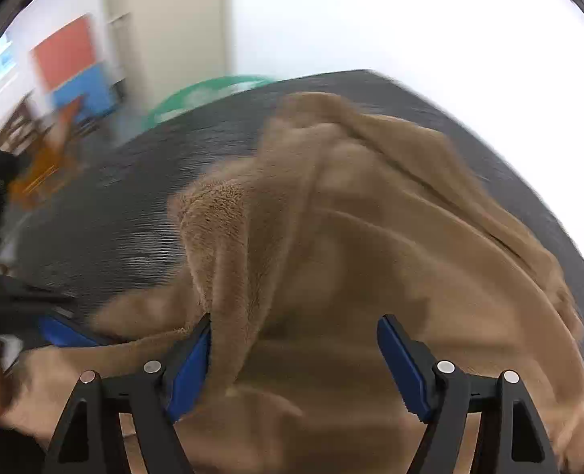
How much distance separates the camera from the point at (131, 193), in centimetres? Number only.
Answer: 22.9
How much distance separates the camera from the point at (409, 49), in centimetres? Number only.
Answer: 38.7
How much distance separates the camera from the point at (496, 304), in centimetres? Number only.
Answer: 15.7
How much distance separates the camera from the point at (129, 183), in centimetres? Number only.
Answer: 23.6
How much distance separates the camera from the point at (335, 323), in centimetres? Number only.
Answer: 15.3
